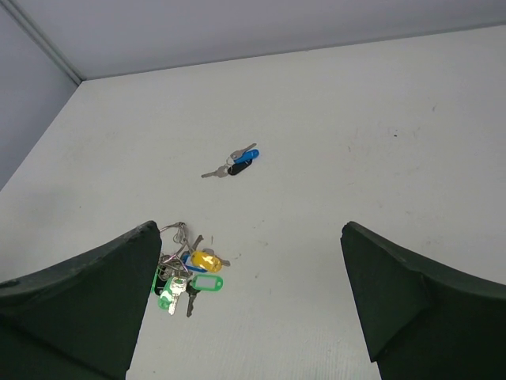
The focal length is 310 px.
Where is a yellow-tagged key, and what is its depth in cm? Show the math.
Pixel: (204, 260)
Opposite edges: (192, 255), (221, 267)
Apparent span = √((221 − 192)² + (267 − 255)²) = 31 px
Actual span ≈ 4.7 cm
Distance from the camera = focal length × actual span ÷ apparent span = 310 × 4.7 ÷ 31 = 47.0 cm
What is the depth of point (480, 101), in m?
0.474
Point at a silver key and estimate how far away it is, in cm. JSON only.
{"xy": [238, 153], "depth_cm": 56.5}
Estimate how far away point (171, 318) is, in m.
0.431
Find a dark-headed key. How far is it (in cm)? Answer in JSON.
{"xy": [192, 292], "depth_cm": 44.4}
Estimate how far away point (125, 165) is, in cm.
64.8
